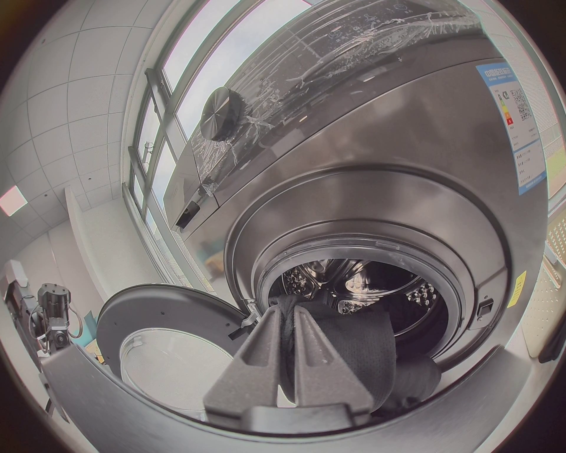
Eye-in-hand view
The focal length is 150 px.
Figure out whether the drum at (376, 282) or point (278, 125) is nearer the camera. Tell me briefly.
=> Should be point (278, 125).
Now determine: point (286, 184) or point (295, 97), which is farther from the camera? Tell me briefly.
=> point (286, 184)
I'm trying to figure out if point (248, 243) or point (407, 168) is closer to the camera. Which? Answer in a sentence.
=> I'd say point (407, 168).
